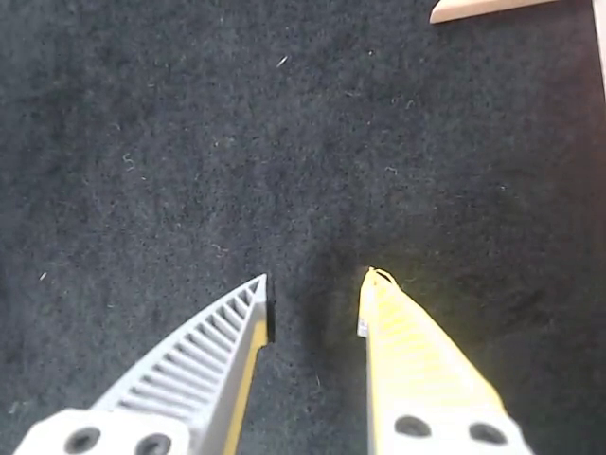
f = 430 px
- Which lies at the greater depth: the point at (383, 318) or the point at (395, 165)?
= point at (395, 165)
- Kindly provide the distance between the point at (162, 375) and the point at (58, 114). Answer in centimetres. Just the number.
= 11.6
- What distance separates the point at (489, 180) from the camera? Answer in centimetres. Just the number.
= 13.3
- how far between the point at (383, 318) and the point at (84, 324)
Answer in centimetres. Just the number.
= 10.7
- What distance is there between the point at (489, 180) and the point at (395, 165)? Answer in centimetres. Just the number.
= 2.9
